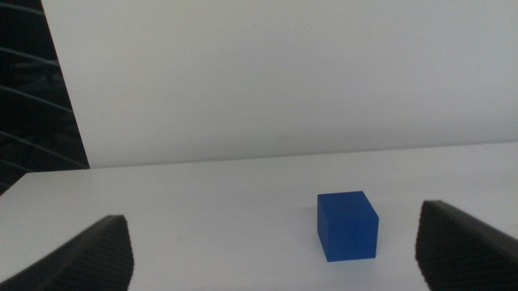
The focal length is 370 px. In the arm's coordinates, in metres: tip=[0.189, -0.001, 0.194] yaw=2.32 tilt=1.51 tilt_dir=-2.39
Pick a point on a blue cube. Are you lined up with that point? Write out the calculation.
Blue cube: pixel (348, 226)
Where the gripper would land if it went straight down: below the picture
Error right in the picture ≈ 0.079 m
Error up in the picture ≈ 0.190 m
Picture right, in the arm's axes = (cos(yaw), sin(yaw)) = (cos(2.32), sin(2.32)) = (-0.681, 0.732)
Picture up, in the arm's axes = (-sin(yaw), cos(yaw)) = (-0.732, -0.681)
Move = error right × picture right + error up × picture up = 0.079 × (-0.681, 0.732) + 0.190 × (-0.732, -0.681) = (-0.193, -0.072) m
Target = tip + move = (0.189, -0.001) + (-0.193, -0.072) = (-0.004, -0.073) m
Length of the move = √((-0.193)² + (-0.072)²) = 0.206 m
Lined up (within 0.02 m)? 0.206 ≥ 0.02, so no
